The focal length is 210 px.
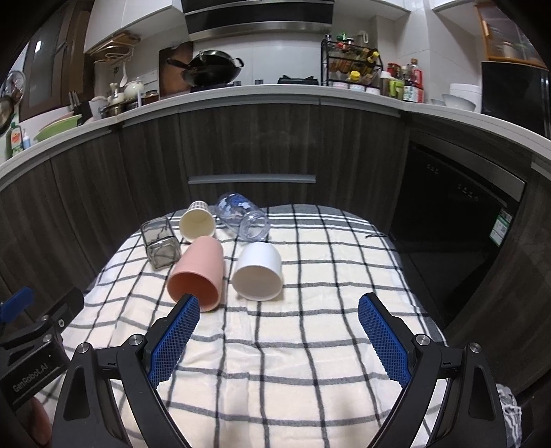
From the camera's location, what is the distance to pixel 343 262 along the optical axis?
0.354 meters

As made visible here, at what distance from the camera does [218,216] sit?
42.2 cm

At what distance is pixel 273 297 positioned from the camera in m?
0.287

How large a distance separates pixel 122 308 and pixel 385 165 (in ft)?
3.296

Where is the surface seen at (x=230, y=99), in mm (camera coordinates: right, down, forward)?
(-188, -540, 694)

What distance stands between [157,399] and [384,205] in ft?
3.447

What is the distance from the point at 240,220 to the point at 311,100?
2.032 feet

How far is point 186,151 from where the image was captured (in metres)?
0.819

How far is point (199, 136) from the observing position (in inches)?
30.83

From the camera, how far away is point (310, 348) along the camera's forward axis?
0.747 feet

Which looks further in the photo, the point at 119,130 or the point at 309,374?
the point at 119,130

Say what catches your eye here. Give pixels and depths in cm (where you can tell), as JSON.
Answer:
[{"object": "clear blue-patterned jar", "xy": [242, 216]}, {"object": "cream cup", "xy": [197, 220], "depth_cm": 38.3}, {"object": "white cup", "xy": [258, 272], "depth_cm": 26.3}, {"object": "checked cloth", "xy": [293, 361], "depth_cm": 21.3}, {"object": "pink cup", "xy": [199, 272], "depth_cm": 23.9}, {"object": "smoky square glass", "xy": [159, 243]}]

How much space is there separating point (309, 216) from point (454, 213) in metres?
0.472

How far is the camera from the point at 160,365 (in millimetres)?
62

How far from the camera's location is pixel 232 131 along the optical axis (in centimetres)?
77.5

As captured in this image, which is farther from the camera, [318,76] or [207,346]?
[318,76]

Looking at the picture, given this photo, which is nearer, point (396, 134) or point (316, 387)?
point (316, 387)

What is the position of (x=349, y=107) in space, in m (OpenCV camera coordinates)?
(0.280, -0.511, 0.690)
